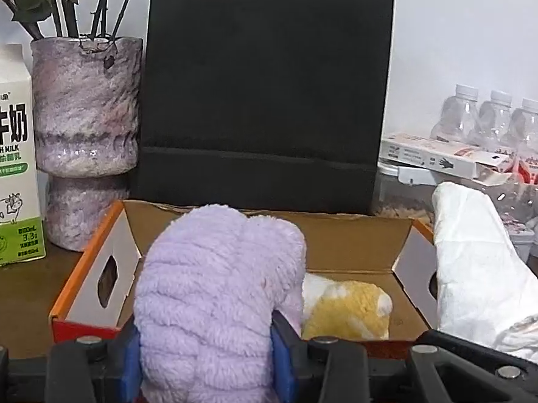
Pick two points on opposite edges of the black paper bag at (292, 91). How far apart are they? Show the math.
True size ≈ 25.2 cm
Endpoints: (141, 77), (384, 100)
Size in pixels = √((384 - 141)² + (100 - 77)²) = 244 px
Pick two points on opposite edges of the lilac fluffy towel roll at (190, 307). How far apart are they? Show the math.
True size ≈ 4.0 cm
Endpoints: (136, 294), (269, 327)
Size in pixels = √((269 - 136)² + (327 - 294)²) = 137 px
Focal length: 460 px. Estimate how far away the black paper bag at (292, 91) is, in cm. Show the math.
Depth = focal length × true size / size in pixels = 460 × 25.2 / 244 = 47.5 cm
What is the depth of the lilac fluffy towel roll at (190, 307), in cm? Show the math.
Depth = focal length × true size / size in pixels = 460 × 4.0 / 137 = 13.4 cm
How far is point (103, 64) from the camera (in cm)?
43.6
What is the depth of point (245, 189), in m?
0.479
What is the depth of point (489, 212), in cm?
18.1
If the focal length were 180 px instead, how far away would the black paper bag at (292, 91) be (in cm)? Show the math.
Depth = focal length × true size / size in pixels = 180 × 25.2 / 244 = 18.6 cm
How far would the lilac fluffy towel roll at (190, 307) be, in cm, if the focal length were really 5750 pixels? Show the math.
Depth = focal length × true size / size in pixels = 5750 × 4.0 / 137 = 167.9 cm
